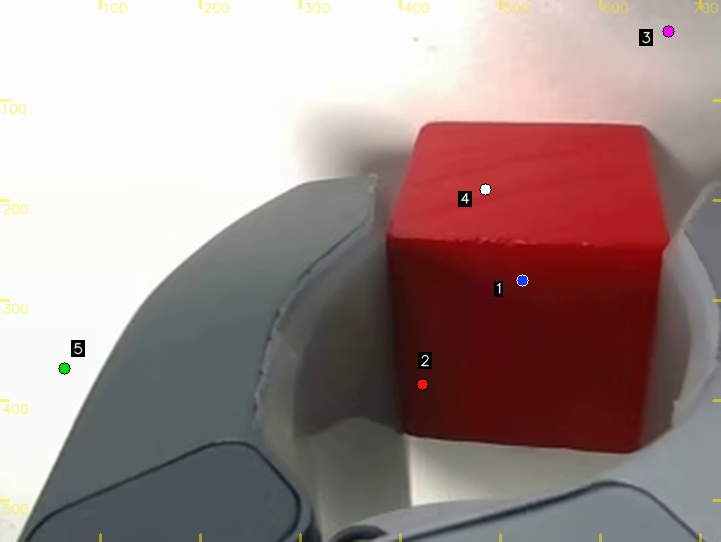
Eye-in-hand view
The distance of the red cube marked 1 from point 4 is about 1.7 centimeters.
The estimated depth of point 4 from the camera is 12.1 centimeters.
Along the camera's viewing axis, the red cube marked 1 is 11.2 centimeters out.
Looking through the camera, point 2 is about 12.6 centimeters away.
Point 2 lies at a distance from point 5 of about 12.0 centimeters.
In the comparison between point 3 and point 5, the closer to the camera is point 3.
